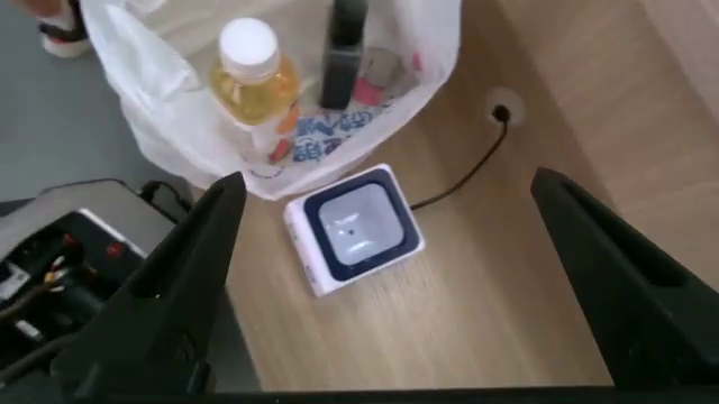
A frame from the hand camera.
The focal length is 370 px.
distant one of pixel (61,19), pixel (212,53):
pixel (61,19)
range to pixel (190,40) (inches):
14.9
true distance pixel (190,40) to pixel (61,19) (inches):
35.3
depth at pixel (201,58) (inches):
15.2
